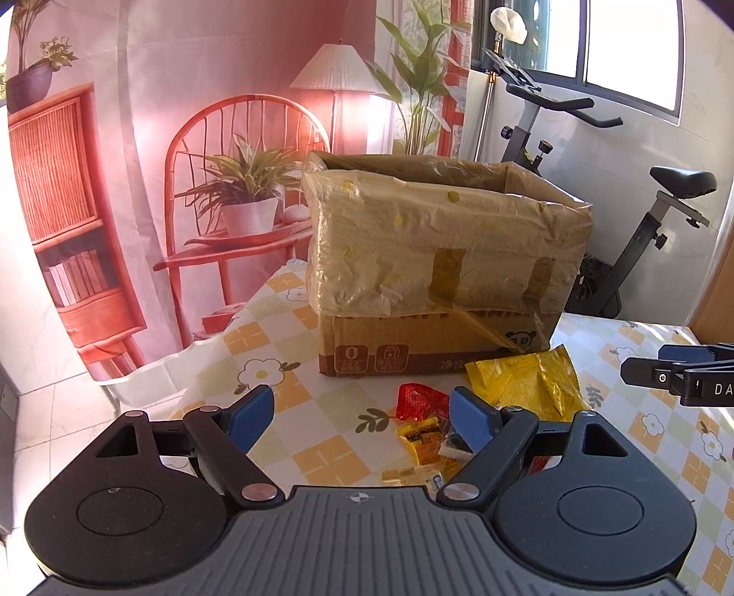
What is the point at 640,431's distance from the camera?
289 mm

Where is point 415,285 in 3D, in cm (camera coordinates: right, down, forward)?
(5.2, -2.3, 31.2)

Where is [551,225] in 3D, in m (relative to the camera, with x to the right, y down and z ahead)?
(0.184, -0.082, 0.284)

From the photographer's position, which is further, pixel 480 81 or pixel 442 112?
pixel 480 81

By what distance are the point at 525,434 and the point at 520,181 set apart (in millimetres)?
439

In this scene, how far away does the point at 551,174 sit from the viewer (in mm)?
1271

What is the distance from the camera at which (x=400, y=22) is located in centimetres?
64.9

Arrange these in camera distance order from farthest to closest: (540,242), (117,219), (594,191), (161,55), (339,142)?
(594,191) > (339,142) > (117,219) > (161,55) > (540,242)

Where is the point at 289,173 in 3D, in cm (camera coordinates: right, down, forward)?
(-16.1, -32.1, 74.4)

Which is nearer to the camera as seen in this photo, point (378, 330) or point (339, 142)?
point (378, 330)

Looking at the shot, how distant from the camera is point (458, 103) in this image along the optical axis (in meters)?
0.907

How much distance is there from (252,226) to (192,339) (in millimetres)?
326

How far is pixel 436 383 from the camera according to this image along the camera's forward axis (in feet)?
1.221

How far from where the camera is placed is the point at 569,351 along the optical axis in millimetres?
417

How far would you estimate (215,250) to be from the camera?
742mm

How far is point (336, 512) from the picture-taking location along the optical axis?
5.4 cm

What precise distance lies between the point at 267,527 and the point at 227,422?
2.18 inches

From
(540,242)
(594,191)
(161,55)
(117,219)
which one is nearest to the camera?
(540,242)

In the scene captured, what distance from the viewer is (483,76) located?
123.6cm

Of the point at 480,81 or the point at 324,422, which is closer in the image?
the point at 324,422

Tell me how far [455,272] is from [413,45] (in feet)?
2.581

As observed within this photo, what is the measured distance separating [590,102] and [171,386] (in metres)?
1.382

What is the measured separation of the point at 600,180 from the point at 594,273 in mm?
427
